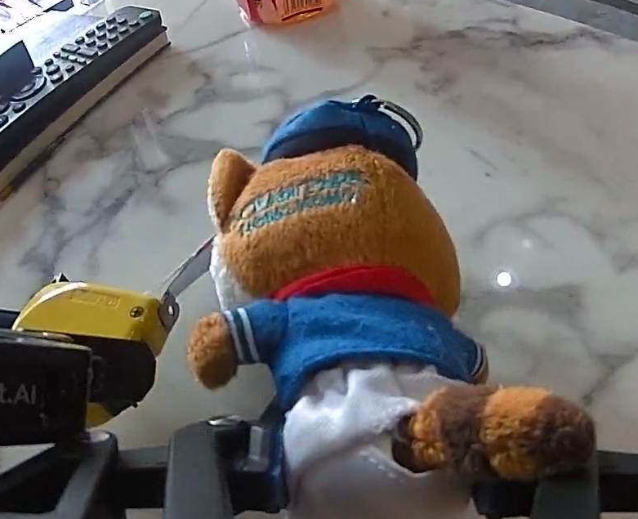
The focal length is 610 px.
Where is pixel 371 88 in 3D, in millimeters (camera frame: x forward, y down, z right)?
(314, -90, 27)

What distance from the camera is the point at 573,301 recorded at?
0.702 feet

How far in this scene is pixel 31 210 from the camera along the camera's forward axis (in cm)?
28.8

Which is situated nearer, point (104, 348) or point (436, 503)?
point (436, 503)

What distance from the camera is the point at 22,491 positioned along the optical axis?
0.08 metres

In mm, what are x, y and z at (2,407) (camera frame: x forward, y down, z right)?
(92, 25, -54)

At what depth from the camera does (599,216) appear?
0.24 meters

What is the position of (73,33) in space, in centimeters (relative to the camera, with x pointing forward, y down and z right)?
(36.7, -14.9, -16.7)

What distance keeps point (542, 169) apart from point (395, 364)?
18.9 centimetres

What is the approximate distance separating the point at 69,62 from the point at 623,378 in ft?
1.08

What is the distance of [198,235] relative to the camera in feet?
0.85

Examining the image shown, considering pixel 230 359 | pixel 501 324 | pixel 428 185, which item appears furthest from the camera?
pixel 428 185

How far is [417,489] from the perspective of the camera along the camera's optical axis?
0.280 feet

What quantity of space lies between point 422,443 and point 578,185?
203mm

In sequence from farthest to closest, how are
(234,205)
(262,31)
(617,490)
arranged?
(262,31)
(234,205)
(617,490)

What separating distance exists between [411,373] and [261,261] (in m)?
0.04

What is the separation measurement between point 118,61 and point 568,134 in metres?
0.26

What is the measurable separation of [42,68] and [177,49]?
0.288 ft

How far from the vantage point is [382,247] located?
124 millimetres

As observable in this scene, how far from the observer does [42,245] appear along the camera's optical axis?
10.68 inches

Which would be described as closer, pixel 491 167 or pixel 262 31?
pixel 491 167

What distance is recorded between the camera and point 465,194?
25.6 cm

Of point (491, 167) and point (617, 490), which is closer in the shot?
point (617, 490)
